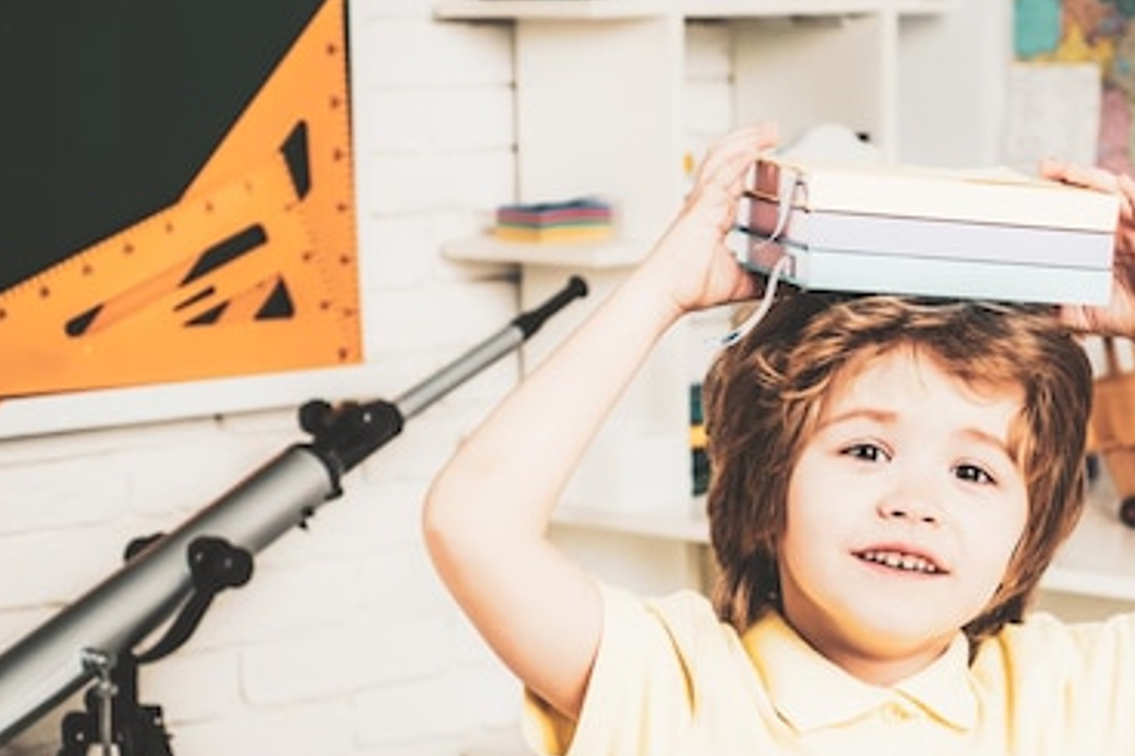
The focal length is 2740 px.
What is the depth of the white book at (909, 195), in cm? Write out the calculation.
Edge pixels: (748, 180), (1119, 209)
Real size: about 19.8 cm
Apparent size = sqrt((1119 - 748)^2 + (209 - 180)^2) = 372 px
Distance = focal length * real size / apparent size = 2740 * 19.8 / 372 = 145.8 cm
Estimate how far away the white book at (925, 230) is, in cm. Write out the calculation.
Edge pixels: (743, 221), (1111, 257)
Real size: about 19.6 cm
Apparent size = sqrt((1111 - 743)^2 + (257 - 221)^2) = 370 px
Distance = focal length * real size / apparent size = 2740 * 19.6 / 370 = 145.1 cm
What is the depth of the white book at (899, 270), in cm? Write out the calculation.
Edge pixels: (739, 257), (1110, 296)
Real size: about 20.0 cm
Apparent size = sqrt((1110 - 739)^2 + (296 - 257)^2) = 373 px
Distance = focal length * real size / apparent size = 2740 * 20.0 / 373 = 146.9 cm
